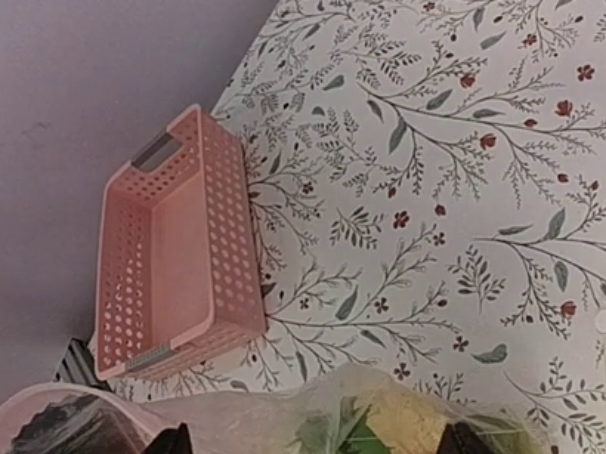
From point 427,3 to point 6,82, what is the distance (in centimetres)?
55.1

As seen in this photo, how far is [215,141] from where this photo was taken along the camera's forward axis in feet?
1.902

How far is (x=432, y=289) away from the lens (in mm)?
405

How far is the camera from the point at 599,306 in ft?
1.015

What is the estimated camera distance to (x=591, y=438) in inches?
11.11

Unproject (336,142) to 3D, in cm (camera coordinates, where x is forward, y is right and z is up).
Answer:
(53.8, 3.6, 9.1)

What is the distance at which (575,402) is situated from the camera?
11.76 inches

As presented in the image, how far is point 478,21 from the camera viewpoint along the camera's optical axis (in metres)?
0.467

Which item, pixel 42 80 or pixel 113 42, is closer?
pixel 42 80

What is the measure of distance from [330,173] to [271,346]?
0.188 m

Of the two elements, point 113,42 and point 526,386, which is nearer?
point 526,386

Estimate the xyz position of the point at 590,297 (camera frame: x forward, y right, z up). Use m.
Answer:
(0.318, 0.205, -0.053)

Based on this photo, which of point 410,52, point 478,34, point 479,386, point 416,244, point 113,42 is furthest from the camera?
point 113,42

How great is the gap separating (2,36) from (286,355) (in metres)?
0.540

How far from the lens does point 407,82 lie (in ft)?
1.646

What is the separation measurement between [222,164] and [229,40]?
300 millimetres

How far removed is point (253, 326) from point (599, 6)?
0.453 m

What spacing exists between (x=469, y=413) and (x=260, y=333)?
22.8 cm

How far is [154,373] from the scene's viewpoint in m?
0.539

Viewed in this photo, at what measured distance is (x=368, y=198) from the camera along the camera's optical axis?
0.483 metres

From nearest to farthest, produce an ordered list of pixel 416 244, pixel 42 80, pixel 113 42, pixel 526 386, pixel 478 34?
1. pixel 526 386
2. pixel 416 244
3. pixel 478 34
4. pixel 42 80
5. pixel 113 42

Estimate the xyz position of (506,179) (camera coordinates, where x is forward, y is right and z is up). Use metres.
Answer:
(0.394, 0.169, 0.038)

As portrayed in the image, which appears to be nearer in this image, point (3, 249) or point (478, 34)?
point (478, 34)
